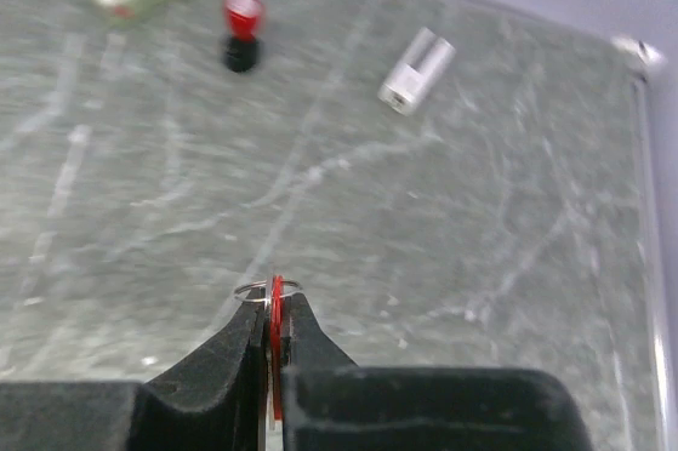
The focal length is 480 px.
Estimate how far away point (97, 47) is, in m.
0.492
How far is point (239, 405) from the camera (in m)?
0.066
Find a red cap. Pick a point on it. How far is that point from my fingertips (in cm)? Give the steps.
Where the fingertips would meet: pixel (289, 297), depth ~ 14.9 cm
Red cap: pixel (245, 10), depth ~ 44.2 cm
Forward = object depth - fingertip depth = 44.2 - 14.9 = 29.3 cm
Right of the fingertips ~ -4.7 cm
Down from the fingertips ~ -23.4 cm
Total distance = sqrt(forward**2 + right**2 + down**2) = sqrt(29.3**2 + (-4.7)**2 + (-23.4)**2) = 37.8 cm
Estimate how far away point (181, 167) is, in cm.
46.4
